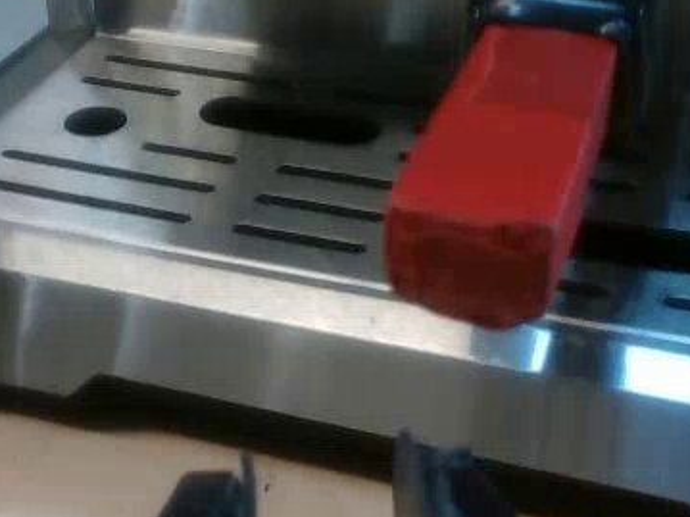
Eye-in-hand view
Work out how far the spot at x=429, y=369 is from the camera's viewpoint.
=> Somewhere near 27.6cm.
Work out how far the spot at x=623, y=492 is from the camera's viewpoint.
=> Somewhere near 27.2cm.
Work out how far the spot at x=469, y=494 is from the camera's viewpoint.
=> Somewhere near 9.8cm.
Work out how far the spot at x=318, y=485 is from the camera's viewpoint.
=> Somewhere near 30.7cm.
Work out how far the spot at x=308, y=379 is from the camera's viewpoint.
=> Somewhere near 28.8cm.
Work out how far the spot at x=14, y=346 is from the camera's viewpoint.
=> Somewhere near 31.4cm.
